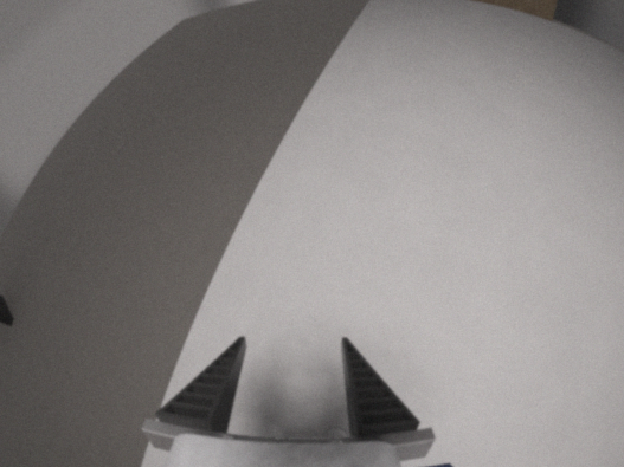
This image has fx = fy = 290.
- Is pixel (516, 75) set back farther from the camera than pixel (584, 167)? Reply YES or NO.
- YES
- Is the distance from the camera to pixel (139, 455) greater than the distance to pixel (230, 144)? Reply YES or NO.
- NO
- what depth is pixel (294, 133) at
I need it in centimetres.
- About 39.1 cm from the camera.
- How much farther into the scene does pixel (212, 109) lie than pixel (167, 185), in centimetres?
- About 31.4 cm further away.
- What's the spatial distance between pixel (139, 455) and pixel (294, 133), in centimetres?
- Roughly 152.9 cm in a straight line.
